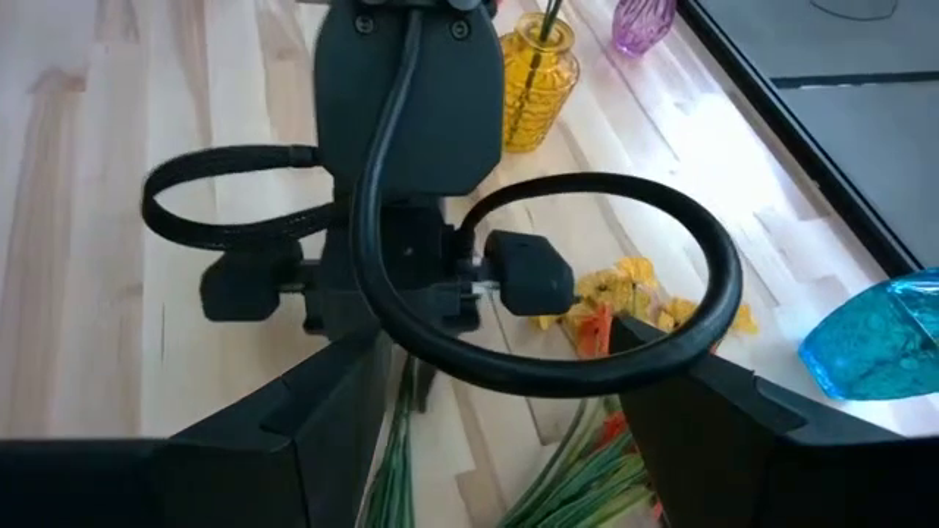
With scissors working up from the picture's bottom, which of the blue vase at column 869, row 352 or the yellow vase at column 543, row 68 do they reach first?
Answer: The blue vase.
A list of the two items meant to run from left to right was accidentally written right to left. Which item heads that mistaken list, the blue vase at column 869, row 352 or the yellow vase at column 543, row 68?
Answer: The blue vase.
Reading the photo row by row from the bottom, which of the blue vase at column 869, row 352 or the yellow vase at column 543, row 68 would you reach first?
Answer: The blue vase.
Sweeping a sheet leftward across the whole view, which ends up covered first: the yellow vase at column 543, row 68 or the blue vase at column 869, row 352?
Answer: The blue vase.
